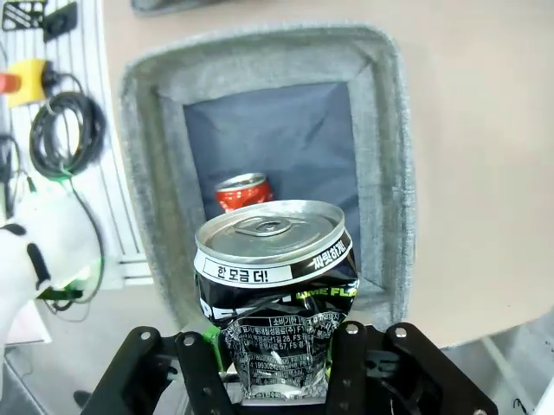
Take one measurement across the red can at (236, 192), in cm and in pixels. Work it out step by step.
True size ≈ 4.8 cm
Edge pixels: (216, 198), (269, 184)
Apparent size = √((269 − 216)² + (198 − 184)²) = 55 px
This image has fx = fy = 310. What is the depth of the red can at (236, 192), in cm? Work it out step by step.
Depth = focal length × true size / apparent size = 310 × 4.8 / 55 = 27.1 cm
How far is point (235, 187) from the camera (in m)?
0.269
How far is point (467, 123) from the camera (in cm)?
29.0
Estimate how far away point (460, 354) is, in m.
1.378
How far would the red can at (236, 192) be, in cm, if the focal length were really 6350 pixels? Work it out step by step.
Depth = focal length × true size / apparent size = 6350 × 4.8 / 55 = 554.2 cm
